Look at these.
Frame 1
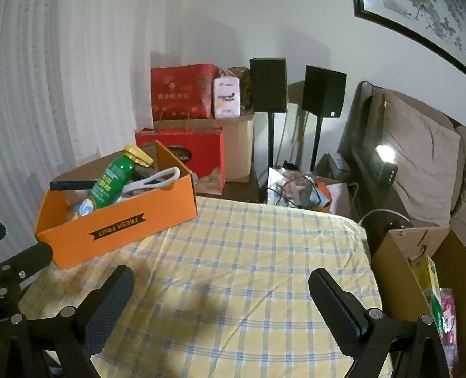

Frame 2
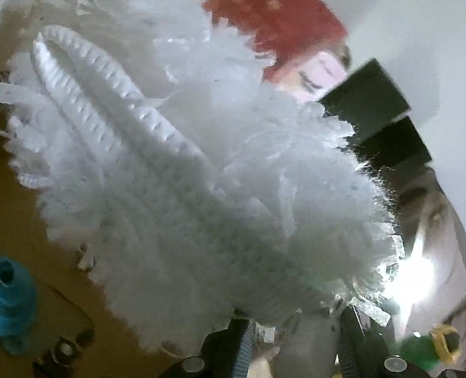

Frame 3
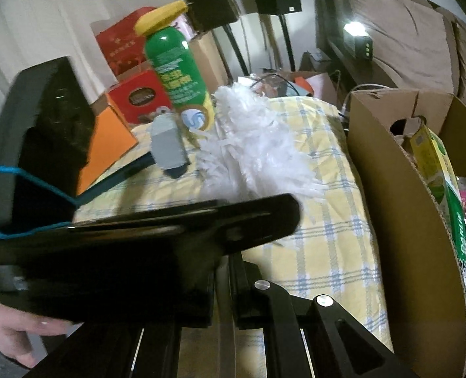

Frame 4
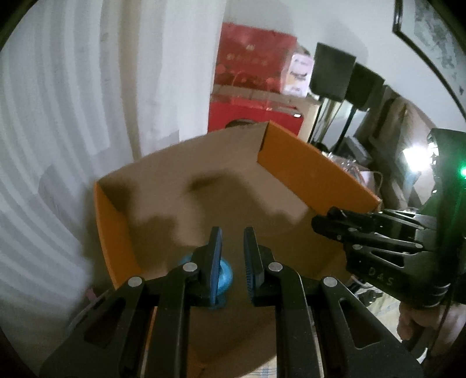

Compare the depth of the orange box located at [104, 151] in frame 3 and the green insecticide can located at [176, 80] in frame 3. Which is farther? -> The orange box.
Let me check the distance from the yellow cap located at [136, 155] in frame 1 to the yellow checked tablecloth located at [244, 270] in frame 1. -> 28.3 cm or so.
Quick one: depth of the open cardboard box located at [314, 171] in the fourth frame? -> About 27.0 cm from the camera.
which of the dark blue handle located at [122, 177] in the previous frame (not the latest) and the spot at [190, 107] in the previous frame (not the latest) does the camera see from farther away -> The dark blue handle located at [122, 177] in the previous frame (not the latest) is the more distant one.
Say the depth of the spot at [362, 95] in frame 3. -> Its depth is about 18.8 cm.
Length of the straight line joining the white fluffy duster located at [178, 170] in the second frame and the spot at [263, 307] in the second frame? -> The distance is about 5.9 cm.
